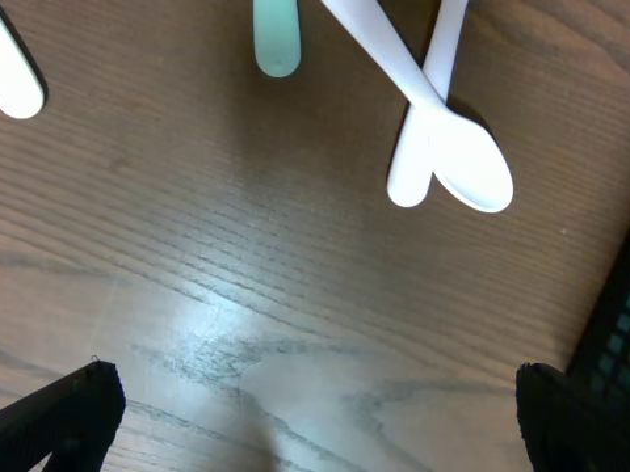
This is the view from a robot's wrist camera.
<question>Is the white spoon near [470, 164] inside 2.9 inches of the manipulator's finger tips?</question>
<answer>no</answer>
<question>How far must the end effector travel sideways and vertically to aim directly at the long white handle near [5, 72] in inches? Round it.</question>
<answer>6 left and 2 up</answer>
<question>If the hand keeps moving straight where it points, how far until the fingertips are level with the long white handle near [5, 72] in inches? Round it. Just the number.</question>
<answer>6</answer>
